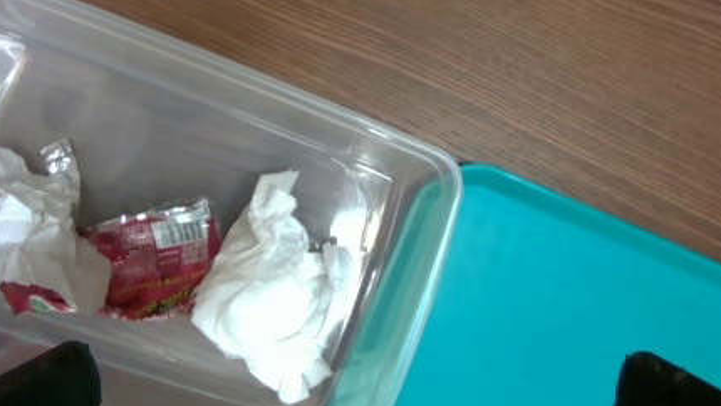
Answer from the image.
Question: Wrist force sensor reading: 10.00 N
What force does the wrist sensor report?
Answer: The wrist sensor reports a force of 10.00 N.

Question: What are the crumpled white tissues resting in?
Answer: A clear container

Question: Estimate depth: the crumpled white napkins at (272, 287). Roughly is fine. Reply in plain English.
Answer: Somewhere near 0.31 m.

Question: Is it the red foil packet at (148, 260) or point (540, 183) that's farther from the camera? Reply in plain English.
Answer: Probably point (540, 183).

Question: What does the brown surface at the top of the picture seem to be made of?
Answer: Wood or wood-look laminate

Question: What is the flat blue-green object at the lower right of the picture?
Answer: A tray

